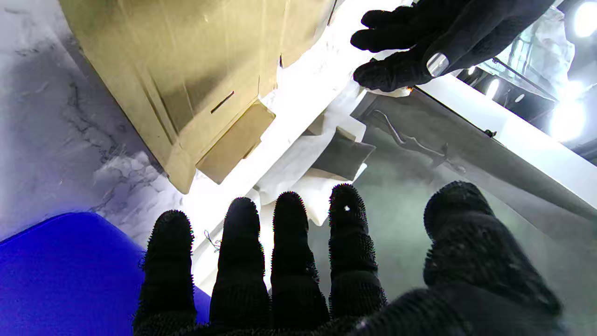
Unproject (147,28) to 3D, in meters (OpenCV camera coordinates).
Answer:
(-0.069, -0.067, 0.119)

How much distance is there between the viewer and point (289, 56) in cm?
27.0

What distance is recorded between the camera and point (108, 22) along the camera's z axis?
0.341ft

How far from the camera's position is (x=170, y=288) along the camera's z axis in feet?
0.306

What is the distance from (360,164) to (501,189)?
58.4 cm

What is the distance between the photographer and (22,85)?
0.093m

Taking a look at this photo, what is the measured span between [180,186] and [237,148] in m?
0.063

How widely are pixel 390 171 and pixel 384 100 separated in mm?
377

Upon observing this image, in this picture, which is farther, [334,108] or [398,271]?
[334,108]

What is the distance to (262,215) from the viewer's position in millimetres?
741

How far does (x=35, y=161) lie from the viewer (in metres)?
0.115

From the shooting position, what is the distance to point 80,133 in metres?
0.126

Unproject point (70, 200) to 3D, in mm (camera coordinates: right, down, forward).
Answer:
(-127, 17, 144)

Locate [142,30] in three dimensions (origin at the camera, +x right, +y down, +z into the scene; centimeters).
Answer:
(-7.0, -6.6, 11.8)

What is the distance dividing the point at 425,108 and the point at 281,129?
3.107 ft

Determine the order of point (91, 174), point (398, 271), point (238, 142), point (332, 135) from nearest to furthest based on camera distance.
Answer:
point (91, 174) < point (238, 142) < point (398, 271) < point (332, 135)

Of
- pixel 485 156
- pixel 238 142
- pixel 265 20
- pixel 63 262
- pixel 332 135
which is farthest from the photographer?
pixel 485 156

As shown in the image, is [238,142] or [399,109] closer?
[238,142]

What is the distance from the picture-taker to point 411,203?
862 millimetres

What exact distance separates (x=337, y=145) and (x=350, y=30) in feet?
1.880

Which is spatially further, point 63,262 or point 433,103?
point 433,103

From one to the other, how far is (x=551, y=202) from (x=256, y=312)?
1.389 metres

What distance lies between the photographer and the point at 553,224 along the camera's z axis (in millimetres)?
944
